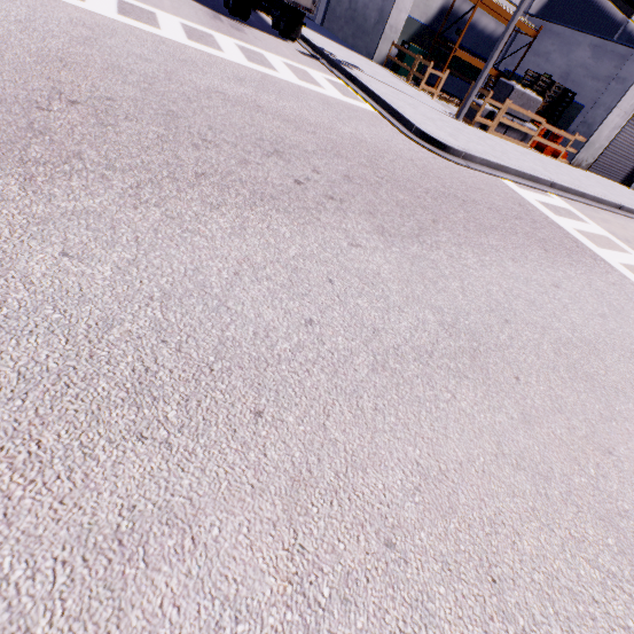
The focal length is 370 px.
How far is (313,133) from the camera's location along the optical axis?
673cm

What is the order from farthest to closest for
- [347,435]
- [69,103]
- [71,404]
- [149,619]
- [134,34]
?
[134,34], [69,103], [347,435], [71,404], [149,619]

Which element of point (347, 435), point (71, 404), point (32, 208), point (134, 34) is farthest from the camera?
point (134, 34)

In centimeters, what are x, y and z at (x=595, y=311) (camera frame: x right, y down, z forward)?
(424, -9, 538)

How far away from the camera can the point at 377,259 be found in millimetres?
4113

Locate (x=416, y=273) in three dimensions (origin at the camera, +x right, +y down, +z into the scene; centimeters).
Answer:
(117, -51, 421)

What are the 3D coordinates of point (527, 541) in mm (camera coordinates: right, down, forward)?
(1292, 1371, 2205)

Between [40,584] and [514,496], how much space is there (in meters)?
2.55

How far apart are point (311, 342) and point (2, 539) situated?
188 centimetres

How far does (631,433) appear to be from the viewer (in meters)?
3.40

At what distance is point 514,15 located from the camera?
11.9 meters

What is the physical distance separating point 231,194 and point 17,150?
1.80 m

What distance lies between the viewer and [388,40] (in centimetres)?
1834

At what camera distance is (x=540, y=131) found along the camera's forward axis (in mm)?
16280

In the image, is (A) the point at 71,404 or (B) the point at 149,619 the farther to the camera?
(A) the point at 71,404

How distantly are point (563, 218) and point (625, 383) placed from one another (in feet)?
22.9

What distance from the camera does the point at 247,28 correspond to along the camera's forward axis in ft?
42.9

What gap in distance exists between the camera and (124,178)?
3.50 meters

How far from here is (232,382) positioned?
230cm

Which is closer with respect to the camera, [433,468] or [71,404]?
[71,404]

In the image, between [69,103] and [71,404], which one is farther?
[69,103]

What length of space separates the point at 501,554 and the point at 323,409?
1.31 m

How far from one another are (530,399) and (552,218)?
7.62m
